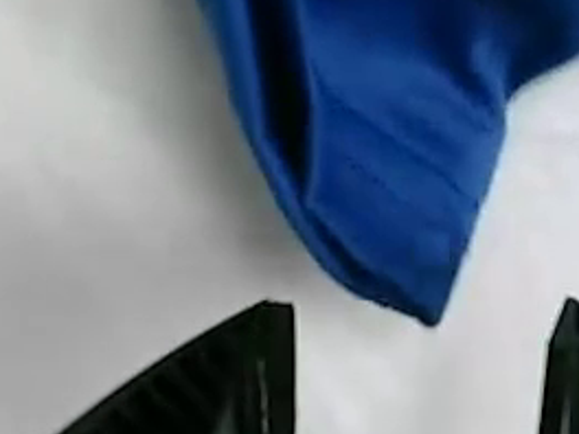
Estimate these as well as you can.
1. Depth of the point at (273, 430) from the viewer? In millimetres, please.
127
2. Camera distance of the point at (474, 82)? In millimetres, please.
148
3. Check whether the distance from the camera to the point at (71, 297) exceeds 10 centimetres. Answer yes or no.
Yes.
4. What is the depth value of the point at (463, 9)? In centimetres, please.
14.4
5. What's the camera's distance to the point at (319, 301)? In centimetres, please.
16.5
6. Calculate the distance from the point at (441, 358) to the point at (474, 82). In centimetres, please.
4.9
